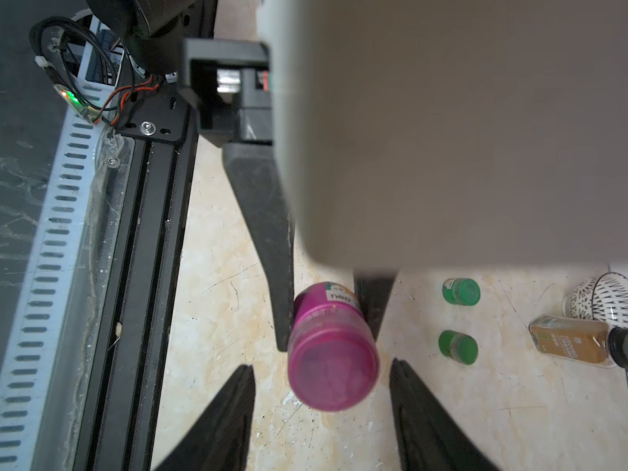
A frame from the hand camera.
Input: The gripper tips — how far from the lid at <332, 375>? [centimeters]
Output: 0.4 centimeters.
